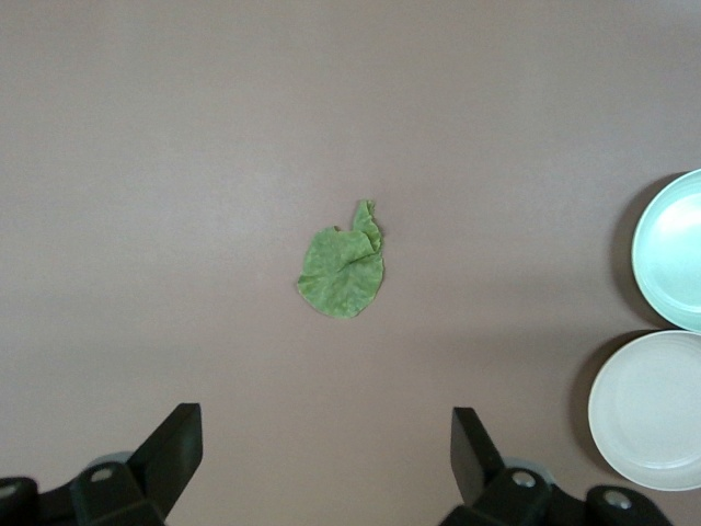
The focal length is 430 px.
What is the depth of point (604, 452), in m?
0.52
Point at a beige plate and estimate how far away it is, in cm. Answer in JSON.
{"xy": [653, 412], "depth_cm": 52.3}
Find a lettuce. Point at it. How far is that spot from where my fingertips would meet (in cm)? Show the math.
Where the fingertips would meet: at (327, 428), depth ≈ 16.4 cm
Lettuce: at (343, 271), depth ≈ 53.8 cm
Forward = object depth - fingertip depth = 53.8 - 16.4 = 37.4 cm
Right of the fingertips ≈ -0.3 cm
Down from the fingertips ≈ -5.8 cm
Distance = √(forward² + right² + down²) = √(37.4² + (-0.3)² + (-5.8)²) = 37.8 cm
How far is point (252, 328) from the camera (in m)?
0.55
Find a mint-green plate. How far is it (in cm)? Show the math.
Pixel: (674, 252)
Edge pixels: (665, 185), (665, 320)
Apparent size = 320 - 185 = 135 px
True size ≈ 15.8 cm
Distance from the camera = focal length · true size / apparent size = 430 · 15.8 / 135 = 50.3 cm
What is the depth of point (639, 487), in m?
0.54
